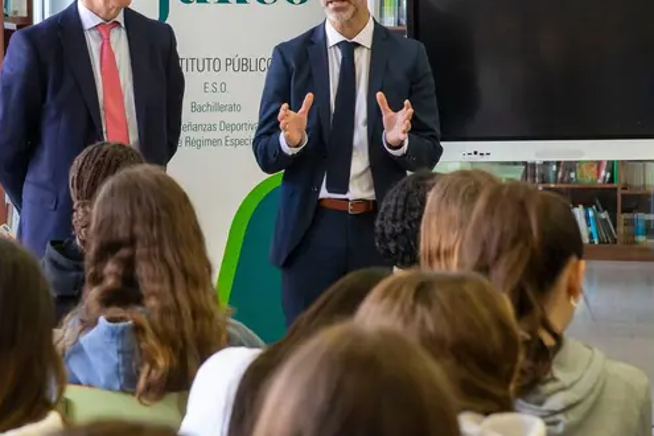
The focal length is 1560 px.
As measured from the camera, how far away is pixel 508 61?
16.4ft

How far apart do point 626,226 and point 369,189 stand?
4.27 meters

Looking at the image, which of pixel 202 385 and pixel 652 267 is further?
pixel 652 267

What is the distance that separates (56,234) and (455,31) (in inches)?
60.5

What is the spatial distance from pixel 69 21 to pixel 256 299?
1.62m

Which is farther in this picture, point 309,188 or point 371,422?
point 309,188

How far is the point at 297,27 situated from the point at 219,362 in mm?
3374

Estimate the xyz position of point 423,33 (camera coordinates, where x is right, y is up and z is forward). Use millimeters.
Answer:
(304, 584, 4979)

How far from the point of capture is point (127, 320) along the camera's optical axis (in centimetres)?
275

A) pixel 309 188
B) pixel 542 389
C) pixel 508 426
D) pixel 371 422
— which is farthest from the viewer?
pixel 309 188

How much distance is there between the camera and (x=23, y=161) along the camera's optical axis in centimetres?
426

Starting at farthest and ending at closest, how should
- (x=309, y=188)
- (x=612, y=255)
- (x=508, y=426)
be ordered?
(x=612, y=255) → (x=309, y=188) → (x=508, y=426)

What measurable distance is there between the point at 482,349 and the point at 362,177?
2416 mm

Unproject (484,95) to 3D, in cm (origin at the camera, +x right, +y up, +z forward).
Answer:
(50, 39, 500)

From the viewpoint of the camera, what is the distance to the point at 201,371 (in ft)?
7.56

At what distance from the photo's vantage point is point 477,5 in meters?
4.98

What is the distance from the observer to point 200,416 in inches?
88.4

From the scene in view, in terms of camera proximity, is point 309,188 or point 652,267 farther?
point 652,267

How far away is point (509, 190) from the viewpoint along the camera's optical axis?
105 inches

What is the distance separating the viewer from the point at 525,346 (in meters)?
2.40

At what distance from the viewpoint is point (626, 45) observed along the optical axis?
5015 mm

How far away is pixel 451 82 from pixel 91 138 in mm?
1306

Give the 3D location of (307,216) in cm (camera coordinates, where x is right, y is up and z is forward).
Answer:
(-6, 1, 434)
